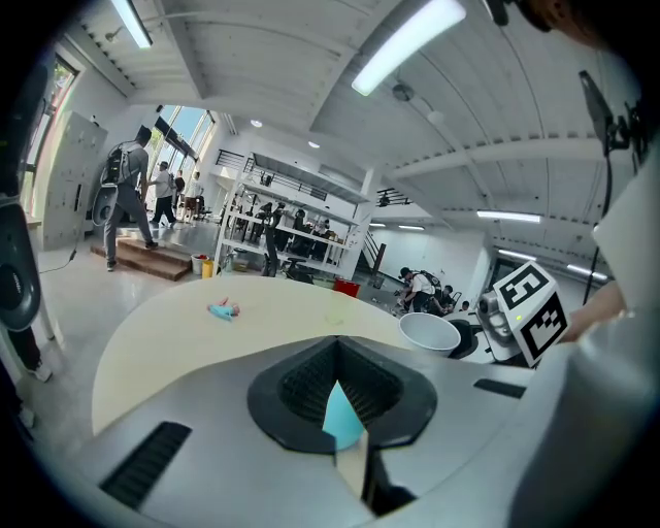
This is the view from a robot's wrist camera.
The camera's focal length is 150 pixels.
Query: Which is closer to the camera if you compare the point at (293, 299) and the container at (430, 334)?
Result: The container at (430, 334).
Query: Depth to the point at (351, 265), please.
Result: 8.8 feet.
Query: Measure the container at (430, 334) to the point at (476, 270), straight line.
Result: 17.4 feet.
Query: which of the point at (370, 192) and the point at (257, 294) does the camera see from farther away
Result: The point at (370, 192).
